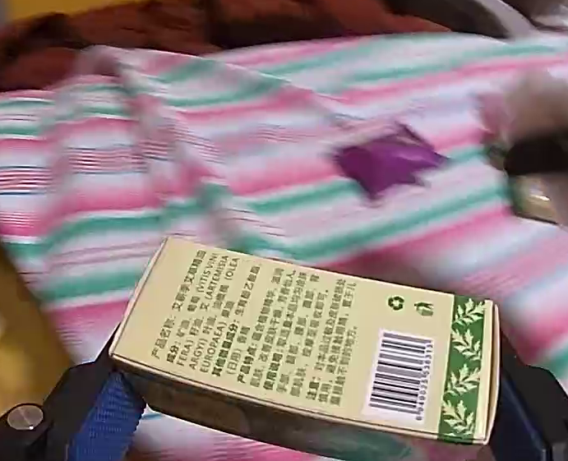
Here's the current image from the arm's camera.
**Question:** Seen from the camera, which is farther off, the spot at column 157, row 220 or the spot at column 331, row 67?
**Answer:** The spot at column 331, row 67 sits farther back.

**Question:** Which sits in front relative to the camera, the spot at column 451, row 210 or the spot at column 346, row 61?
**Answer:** The spot at column 451, row 210 is closest.

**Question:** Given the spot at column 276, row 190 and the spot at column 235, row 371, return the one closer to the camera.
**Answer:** The spot at column 235, row 371, it seems.

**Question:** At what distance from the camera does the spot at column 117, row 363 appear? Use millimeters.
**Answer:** Looks like 93 millimetres.

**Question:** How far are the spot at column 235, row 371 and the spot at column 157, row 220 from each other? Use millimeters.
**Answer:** ~225 millimetres

